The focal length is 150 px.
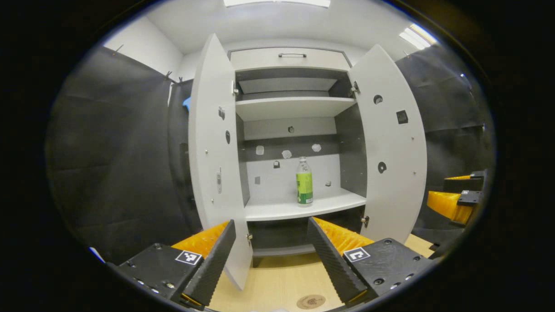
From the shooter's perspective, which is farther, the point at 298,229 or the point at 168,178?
the point at 168,178

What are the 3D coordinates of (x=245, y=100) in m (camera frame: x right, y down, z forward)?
(-0.110, -0.217, 0.463)

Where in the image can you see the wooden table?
(272, 277)

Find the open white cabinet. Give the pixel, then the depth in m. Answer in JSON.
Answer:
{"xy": [290, 58], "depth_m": 0.444}

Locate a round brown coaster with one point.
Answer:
[311,302]

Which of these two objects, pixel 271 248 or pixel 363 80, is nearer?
pixel 363 80

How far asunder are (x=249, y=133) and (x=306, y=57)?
0.47m

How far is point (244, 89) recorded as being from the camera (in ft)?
2.05

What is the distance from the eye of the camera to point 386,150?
13.50 inches

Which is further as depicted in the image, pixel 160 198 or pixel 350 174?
pixel 160 198

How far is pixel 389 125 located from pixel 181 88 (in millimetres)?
1324

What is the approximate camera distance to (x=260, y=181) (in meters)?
0.68

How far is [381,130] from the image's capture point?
0.35 meters

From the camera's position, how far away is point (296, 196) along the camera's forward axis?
657 millimetres

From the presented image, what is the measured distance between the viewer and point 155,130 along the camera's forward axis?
2.281 ft

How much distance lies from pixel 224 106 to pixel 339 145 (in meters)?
0.58

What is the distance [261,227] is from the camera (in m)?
0.65

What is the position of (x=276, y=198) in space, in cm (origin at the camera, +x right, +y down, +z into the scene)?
(-0.4, 22.1, 63.6)

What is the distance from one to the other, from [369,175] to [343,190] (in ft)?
0.77

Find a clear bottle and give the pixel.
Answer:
[304,182]

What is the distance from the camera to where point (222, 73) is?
0.997 ft
